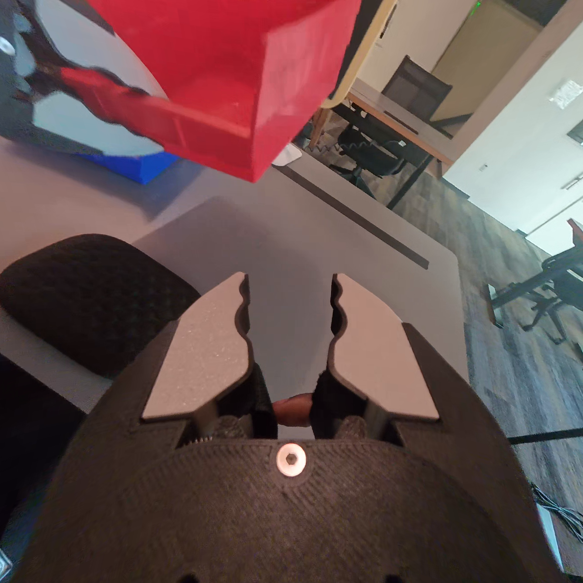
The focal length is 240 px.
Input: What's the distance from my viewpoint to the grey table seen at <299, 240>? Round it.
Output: 0.47 m
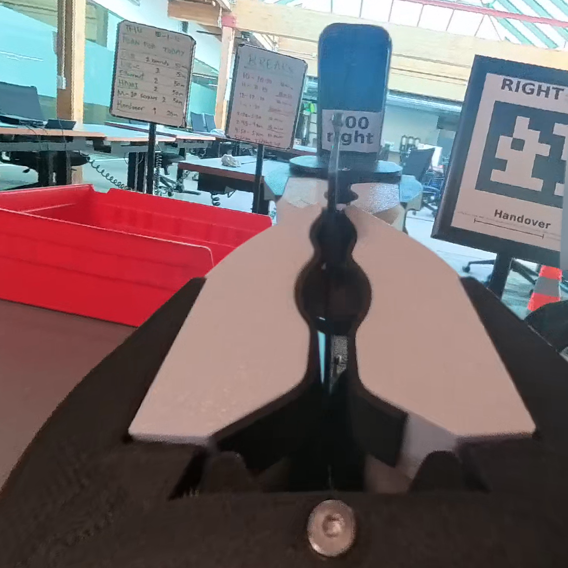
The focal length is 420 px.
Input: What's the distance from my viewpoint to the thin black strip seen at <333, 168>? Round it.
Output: 0.14 m
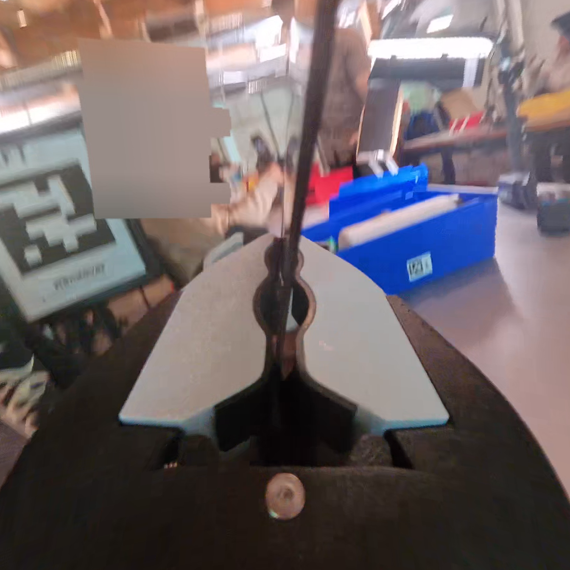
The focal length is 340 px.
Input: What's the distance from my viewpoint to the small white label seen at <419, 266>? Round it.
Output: 0.51 m
